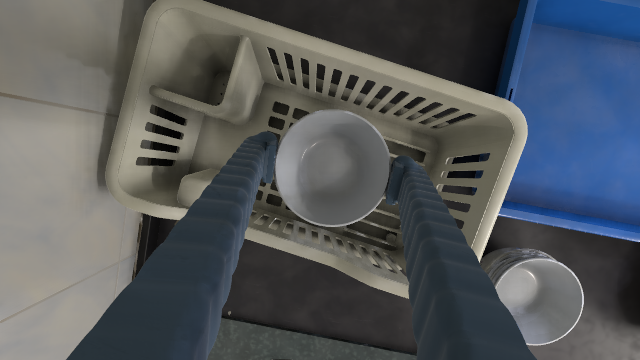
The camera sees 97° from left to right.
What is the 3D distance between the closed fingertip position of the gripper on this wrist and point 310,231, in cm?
15.0

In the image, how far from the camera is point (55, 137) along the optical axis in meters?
0.282

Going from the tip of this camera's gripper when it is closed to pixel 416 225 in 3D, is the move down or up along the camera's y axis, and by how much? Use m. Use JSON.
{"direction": "down", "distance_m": 0.039}

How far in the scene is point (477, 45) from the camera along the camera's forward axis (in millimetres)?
441

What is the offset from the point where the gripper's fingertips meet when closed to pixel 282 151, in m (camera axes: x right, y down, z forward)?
(-0.052, -0.015, -0.006)

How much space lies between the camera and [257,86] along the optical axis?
1.377 feet

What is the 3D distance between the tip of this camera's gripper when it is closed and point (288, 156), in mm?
49

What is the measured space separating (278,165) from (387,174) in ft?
0.367

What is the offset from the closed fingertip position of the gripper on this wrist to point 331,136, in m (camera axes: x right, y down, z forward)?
(0.000, -0.035, 0.023)

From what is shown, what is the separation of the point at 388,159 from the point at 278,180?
114mm

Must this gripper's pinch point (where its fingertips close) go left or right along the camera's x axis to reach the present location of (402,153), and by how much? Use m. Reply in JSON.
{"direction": "right", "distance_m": 0.118}

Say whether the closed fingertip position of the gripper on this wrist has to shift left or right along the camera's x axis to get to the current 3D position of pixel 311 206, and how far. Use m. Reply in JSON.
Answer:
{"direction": "left", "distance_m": 0.022}

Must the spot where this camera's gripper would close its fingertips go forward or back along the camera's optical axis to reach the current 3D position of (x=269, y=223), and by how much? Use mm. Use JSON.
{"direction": "forward", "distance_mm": 94}

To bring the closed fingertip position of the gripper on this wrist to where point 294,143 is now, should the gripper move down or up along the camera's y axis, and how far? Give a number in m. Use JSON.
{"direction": "up", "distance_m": 0.025}

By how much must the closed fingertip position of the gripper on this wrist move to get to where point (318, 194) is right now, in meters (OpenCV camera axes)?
(-0.015, 0.031, 0.029)

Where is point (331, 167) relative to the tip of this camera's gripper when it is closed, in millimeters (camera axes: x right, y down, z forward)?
(0, 0, 29)

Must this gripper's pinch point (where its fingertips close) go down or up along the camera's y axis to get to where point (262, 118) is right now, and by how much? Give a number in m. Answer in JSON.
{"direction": "up", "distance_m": 0.080}

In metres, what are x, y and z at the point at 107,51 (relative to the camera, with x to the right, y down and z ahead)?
(-0.240, -0.145, 0.324)

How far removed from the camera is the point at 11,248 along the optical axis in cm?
26.0

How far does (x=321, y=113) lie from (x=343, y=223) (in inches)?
4.49
